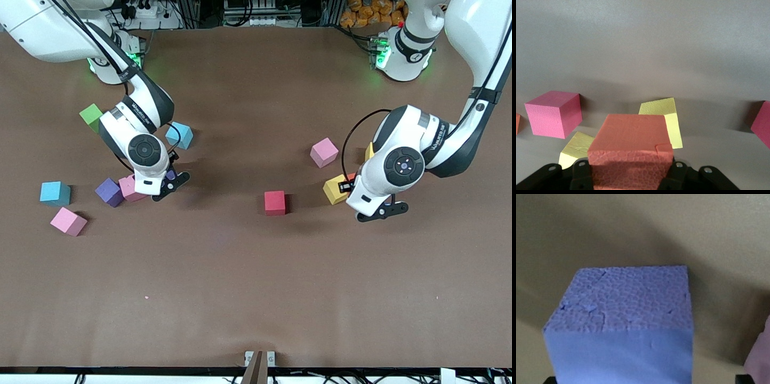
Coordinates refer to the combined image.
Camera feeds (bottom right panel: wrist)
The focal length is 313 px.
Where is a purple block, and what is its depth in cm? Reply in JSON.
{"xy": [622, 347], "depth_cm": 12.6}
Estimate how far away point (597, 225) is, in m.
0.16
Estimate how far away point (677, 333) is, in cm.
12.3
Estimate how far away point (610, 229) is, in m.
0.17
